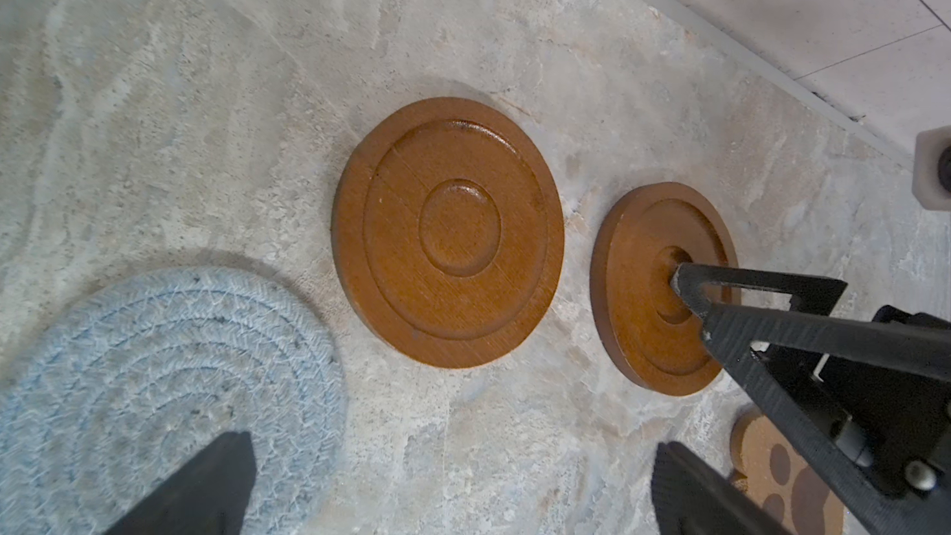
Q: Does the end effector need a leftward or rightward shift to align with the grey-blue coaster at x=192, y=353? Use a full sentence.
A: To bring the tool in line with the grey-blue coaster, nudge it left.
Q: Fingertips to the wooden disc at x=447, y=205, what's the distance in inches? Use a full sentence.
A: The distance separating the wooden disc at x=447, y=205 from the fingertips is 4.3in.
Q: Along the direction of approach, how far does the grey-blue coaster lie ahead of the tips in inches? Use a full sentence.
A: The fingertips would draw level with the grey-blue coaster after a forward move of 2.1in.
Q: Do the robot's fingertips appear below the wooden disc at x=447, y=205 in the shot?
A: Yes.
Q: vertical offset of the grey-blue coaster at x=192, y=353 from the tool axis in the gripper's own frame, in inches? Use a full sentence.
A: The TCP, moving up or down in the end effector's frame to center on the grey-blue coaster at x=192, y=353, needs to go 1.0in down.
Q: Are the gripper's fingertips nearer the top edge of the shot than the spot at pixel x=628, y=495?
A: Yes.
